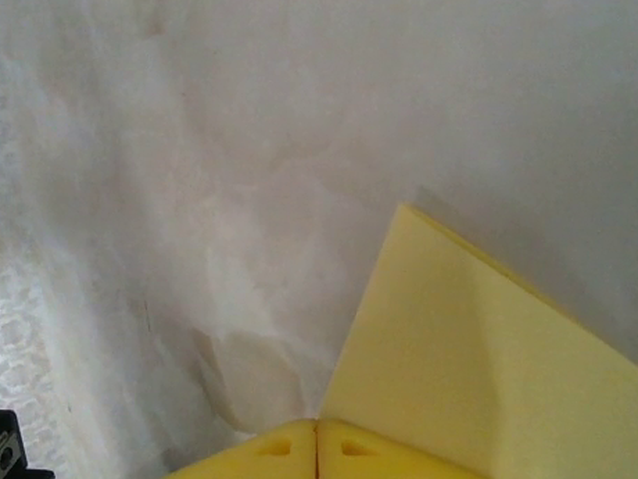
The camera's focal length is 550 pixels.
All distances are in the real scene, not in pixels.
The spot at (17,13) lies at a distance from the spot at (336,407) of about 7 in.
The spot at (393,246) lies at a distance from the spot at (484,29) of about 1 in.
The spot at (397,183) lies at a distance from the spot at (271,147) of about 1 in.
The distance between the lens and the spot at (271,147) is 4 in.
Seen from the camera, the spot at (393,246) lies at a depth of 3 in.
